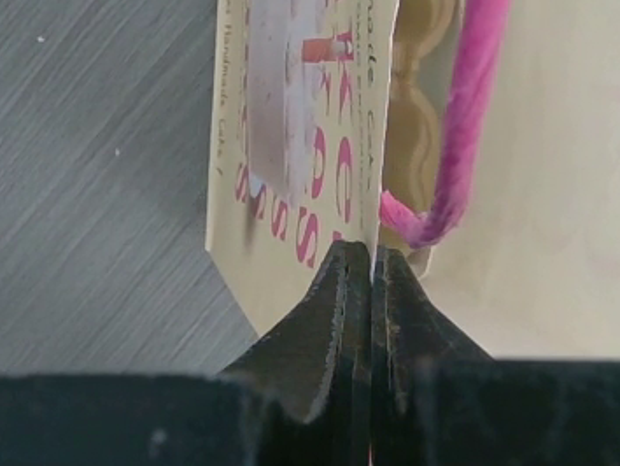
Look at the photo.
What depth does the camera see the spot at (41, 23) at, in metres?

Relative to the camera, the spot at (41, 23) sits at a depth of 0.381 m.

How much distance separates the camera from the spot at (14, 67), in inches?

The distance between the lens and the spot at (14, 67) is 15.2 in.

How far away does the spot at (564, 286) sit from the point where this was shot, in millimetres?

The estimated depth of the spot at (564, 286) from the camera is 275 mm.

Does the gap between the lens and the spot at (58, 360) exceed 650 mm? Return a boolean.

false

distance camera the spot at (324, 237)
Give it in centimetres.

The distance between the lens and the spot at (324, 237) is 16.8 cm.

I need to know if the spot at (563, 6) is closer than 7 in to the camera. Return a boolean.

false

